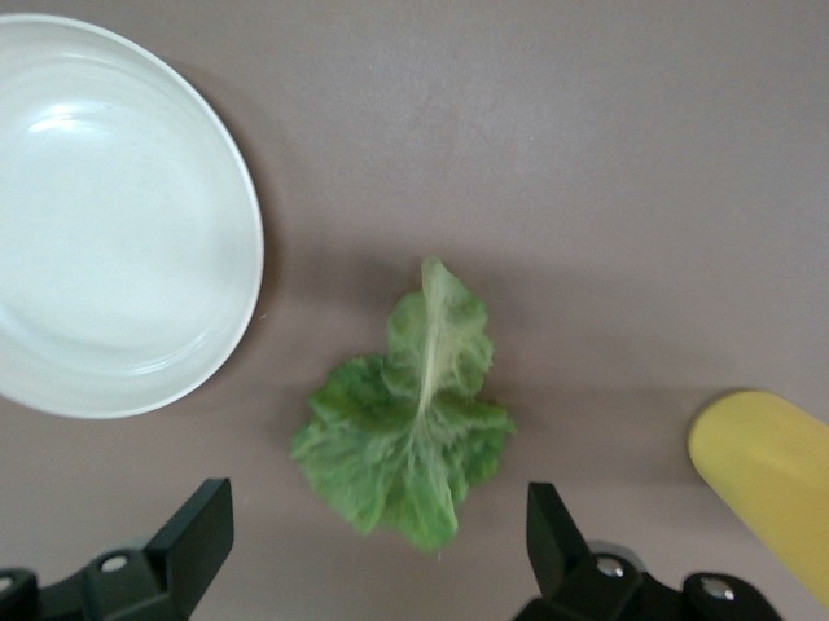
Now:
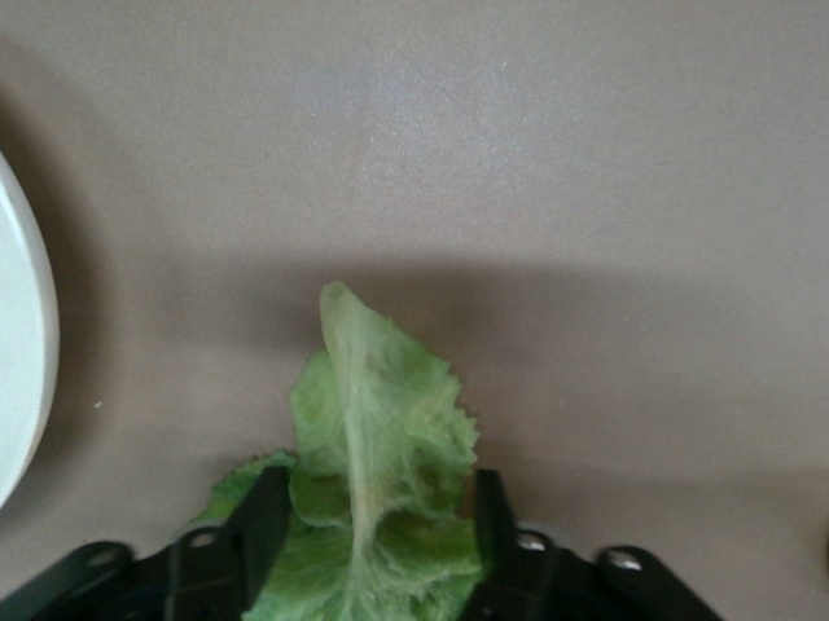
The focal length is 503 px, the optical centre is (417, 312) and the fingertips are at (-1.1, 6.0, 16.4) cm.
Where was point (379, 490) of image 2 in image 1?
[438, 374]
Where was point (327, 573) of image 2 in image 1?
[400, 423]
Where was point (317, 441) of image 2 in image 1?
[402, 346]
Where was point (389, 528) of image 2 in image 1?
[439, 399]
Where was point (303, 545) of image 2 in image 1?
[384, 409]
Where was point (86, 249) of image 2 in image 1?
[271, 220]
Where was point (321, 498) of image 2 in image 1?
[400, 379]
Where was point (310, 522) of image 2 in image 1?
[393, 392]
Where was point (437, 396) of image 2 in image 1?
[475, 325]
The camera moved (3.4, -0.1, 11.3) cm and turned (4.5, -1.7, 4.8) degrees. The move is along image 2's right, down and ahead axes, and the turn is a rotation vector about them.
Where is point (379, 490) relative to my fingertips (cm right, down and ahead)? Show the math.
In image 1: (438, 374)
Lens distortion: small
With the camera's turn undone = (438, 374) rotated by (-4.5, 1.7, -4.8) degrees = (460, 412)
Parallax in x = 460 - 379 = 81 px
Pixels from centre = 460 - 417 = 43 px
Depth = (focal length * move right - pixels from centre * move ahead) / parallax = (503 * 3.4 - 43 * 11.3) / 81 = (1710.2 - 485.9) / 81 = 1224.3 / 81 = 15.1 cm
Right of the camera = (x - centre x) * depth / focal length = (379 - 417) * 15.1 / 503 = -1.1 cm
Down from the camera = (y - centre y) * depth / focal length = (490 - 312) * 15.1 / 503 = 5.3 cm
Offset = (right, down, depth) - fingertips = (-1.1, 5.3, 15.1) - (-1.1, 6.0, 16.4) = (0.0, -0.7, -1.3) cm
Would the fingertips close on that exact spot? yes
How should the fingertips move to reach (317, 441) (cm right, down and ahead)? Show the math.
In image 1: (402, 346)
Lens distortion: small
With the camera's turn undone = (402, 346) rotated by (-4.5, 1.7, -4.8) degrees = (421, 386)
Parallax in x = 421 - 317 = 104 px
Pixels from centre = 421 - 417 = 4 px
Depth = (focal length * move right - pixels from centre * move ahead) / parallax = (503 * 3.4 - 4 * 11.3) / 104 = (1710.2 - 45.2) / 104 = 1665 / 104 = 16.0 cm
Right of the camera = (x - centre x) * depth / focal length = (317 - 417) * 16.0 / 503 = -3.2 cm
Down from the camera = (y - centre y) * depth / focal length = (441 - 312) * 16.0 / 503 = 4.1 cm
Offset = (right, down, depth) - fingertips = (-3.2, 4.1, 16.0) - (-1.1, 6.0, 16.4) = (-2.1, -1.9, -0.4) cm
Would the fingertips close on that exact spot? no
